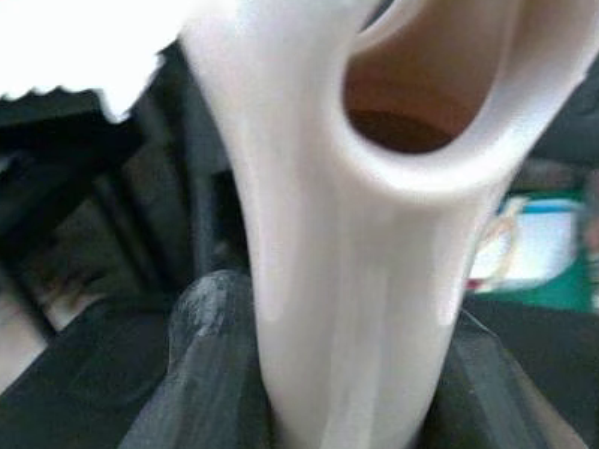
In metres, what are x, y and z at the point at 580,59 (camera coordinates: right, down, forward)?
(0.029, -0.017, 0.064)

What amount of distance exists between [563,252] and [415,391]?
0.894 meters

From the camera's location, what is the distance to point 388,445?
7.0cm

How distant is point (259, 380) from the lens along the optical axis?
6.9cm

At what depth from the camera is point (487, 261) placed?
91.0 centimetres

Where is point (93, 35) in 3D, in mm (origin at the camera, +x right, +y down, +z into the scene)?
(-238, -217, 712)

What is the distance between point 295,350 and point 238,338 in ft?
0.046

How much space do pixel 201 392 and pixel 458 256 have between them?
3.1cm

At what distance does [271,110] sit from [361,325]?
0.023 m

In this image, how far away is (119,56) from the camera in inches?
28.63

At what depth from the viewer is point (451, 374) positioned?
0.071 m

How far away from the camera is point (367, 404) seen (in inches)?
2.53

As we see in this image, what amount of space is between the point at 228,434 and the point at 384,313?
0.065ft

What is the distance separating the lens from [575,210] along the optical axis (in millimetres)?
930

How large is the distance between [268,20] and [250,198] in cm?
1.7

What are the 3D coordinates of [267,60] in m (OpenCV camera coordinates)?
(-0.003, -0.016, 0.059)

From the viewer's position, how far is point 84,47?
70.9cm

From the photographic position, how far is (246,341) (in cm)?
7.4
